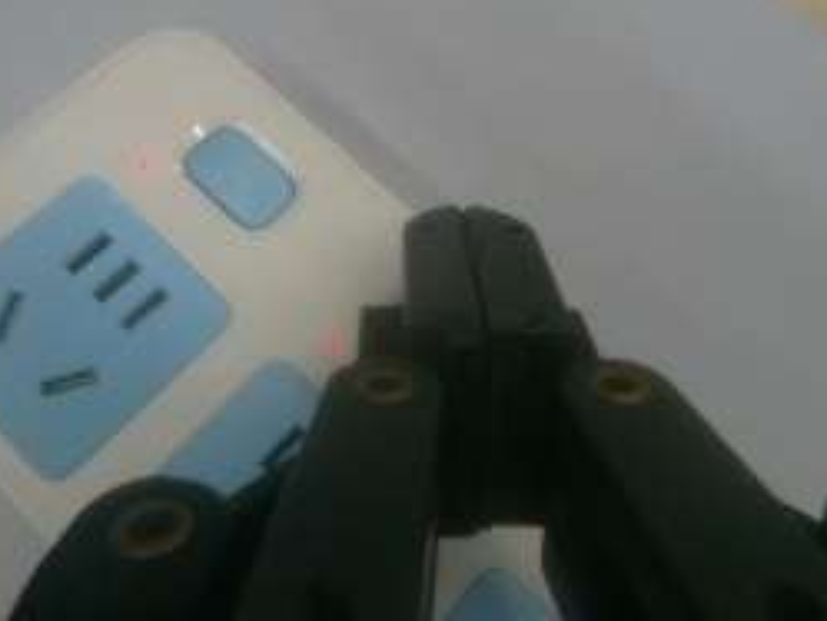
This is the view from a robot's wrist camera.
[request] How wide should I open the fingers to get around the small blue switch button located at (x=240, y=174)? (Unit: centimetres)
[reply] 1.2 cm
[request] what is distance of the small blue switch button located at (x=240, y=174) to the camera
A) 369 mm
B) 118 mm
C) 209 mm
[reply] B
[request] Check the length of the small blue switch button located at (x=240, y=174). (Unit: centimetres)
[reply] 1.8 cm
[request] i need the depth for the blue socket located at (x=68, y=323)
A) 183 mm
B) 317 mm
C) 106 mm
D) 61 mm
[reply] C
